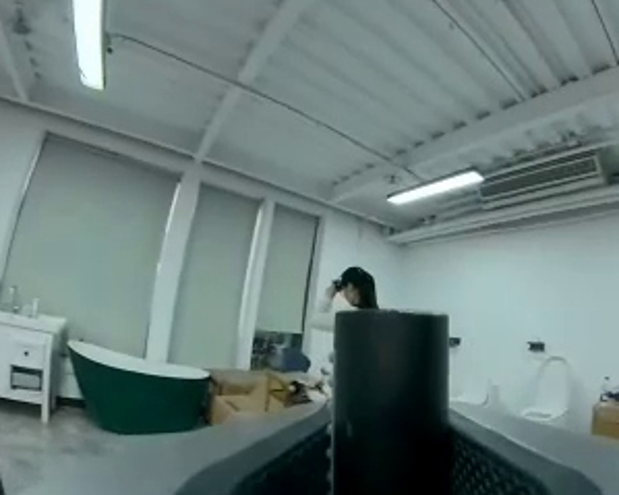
### Compute the depth of the point at (311, 90) in camera coordinates.
Estimated at 243 centimetres.

### So how far away from us is the point at (313, 384) in this picture?
212 centimetres from the camera.

### Camera-to-point at (462, 146) range?
I'd estimate 239 centimetres.

### I'd like the distance from the camera to the point at (272, 96).
259 centimetres, roughly.

### please estimate depth for the point at (595, 233)
I'd estimate 246 centimetres.

### Give me the depth of the point at (212, 384).
Approximately 294 centimetres.

